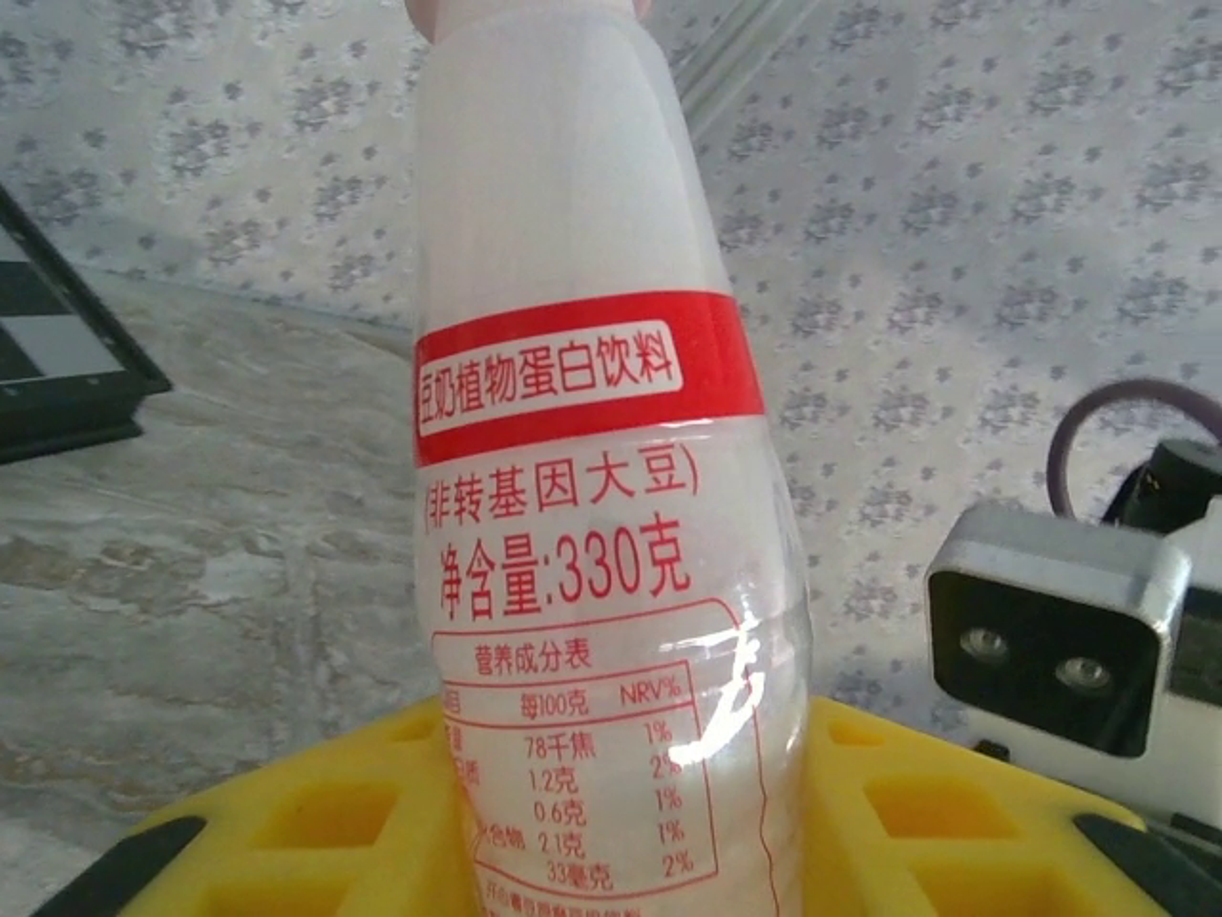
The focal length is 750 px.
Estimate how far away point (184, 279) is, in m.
0.571
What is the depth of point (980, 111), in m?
0.628
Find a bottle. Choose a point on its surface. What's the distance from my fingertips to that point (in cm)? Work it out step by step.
Where the fingertips would meet: at (630, 741), depth ≈ 9.3 cm
Bottle: at (613, 562), depth ≈ 6.8 cm
Forward = object depth − fingertip depth = 6.8 − 9.3 = -2.5 cm
Right of the fingertips ≈ -0.2 cm
Down from the fingertips ≈ -2.6 cm
Distance = √(forward² + right² + down²) = √((-2.5)² + (-0.2)² + (-2.6)²) = 3.6 cm
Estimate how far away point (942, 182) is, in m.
0.643
